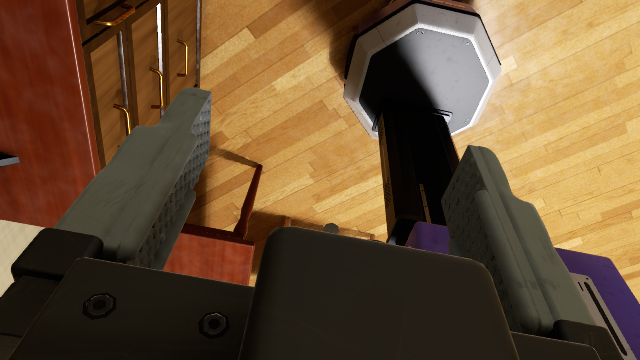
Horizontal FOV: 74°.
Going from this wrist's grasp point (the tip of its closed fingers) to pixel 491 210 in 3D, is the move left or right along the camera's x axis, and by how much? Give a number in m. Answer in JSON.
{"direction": "right", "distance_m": 0.045}

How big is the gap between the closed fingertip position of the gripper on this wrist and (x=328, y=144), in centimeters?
168.5

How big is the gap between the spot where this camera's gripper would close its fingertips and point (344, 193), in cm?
184.3

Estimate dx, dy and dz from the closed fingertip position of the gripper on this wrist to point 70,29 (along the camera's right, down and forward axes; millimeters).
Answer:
(-418, -237, 539)

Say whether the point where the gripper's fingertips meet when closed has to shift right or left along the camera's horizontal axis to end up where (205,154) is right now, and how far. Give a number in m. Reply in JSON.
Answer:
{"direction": "left", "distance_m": 0.047}

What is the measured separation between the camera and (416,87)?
4.552 feet

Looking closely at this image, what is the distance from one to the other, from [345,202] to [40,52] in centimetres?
147.4

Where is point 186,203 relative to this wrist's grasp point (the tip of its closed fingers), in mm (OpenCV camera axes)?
(-48, 19, -25)

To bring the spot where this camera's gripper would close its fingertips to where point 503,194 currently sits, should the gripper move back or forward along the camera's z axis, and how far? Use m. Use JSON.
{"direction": "back", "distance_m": 0.028}

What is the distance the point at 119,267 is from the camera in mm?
71

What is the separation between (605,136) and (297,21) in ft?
4.36

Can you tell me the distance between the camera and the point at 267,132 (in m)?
1.82

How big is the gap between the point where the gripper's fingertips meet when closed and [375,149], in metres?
1.70

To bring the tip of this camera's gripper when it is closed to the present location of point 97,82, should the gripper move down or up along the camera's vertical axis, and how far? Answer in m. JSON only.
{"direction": "up", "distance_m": 0.185}

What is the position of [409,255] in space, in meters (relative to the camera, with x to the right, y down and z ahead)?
(0.012, 0.010, 0.056)

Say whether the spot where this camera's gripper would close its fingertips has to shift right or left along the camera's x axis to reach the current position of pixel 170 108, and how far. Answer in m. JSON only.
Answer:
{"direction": "left", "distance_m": 0.052}

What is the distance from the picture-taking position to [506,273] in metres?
0.11

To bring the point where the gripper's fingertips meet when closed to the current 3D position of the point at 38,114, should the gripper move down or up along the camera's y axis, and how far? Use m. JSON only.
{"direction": "up", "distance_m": 0.113}

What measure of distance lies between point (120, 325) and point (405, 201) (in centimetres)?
97.8

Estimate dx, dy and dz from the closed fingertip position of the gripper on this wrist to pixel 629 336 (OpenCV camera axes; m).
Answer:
(0.407, 0.220, 0.404)
